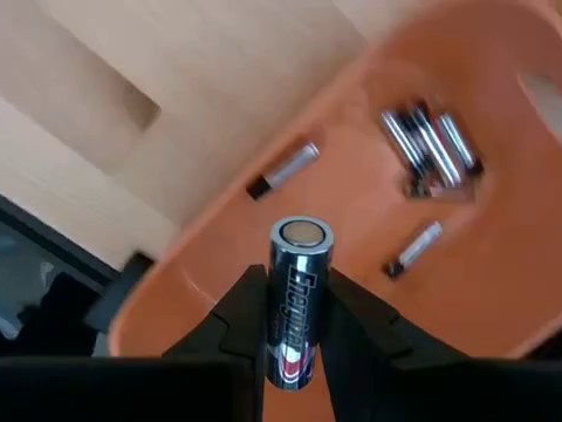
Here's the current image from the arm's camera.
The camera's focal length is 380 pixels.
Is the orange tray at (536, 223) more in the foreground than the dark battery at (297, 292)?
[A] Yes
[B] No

B

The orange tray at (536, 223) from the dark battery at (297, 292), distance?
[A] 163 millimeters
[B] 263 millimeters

A

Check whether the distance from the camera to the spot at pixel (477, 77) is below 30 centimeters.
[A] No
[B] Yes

B

